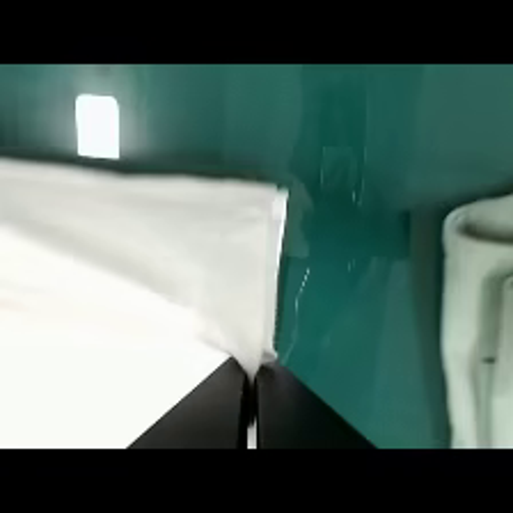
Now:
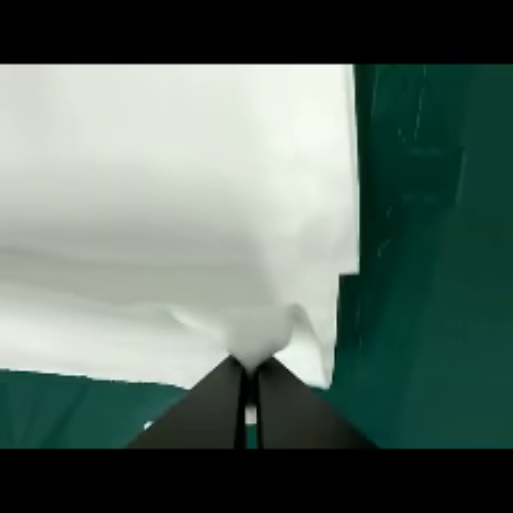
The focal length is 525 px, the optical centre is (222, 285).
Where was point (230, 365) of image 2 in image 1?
on the gripper
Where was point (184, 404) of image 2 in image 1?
on the gripper
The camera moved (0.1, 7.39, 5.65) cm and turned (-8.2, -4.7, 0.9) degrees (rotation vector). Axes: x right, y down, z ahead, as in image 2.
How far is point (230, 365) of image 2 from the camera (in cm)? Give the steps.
In image 1: it moves with the camera, so can't triangulate
Estimated depth ≈ 15.2 cm
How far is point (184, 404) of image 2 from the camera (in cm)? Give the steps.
In image 1: it moves with the camera, so can't triangulate
Estimated depth ≈ 12.4 cm
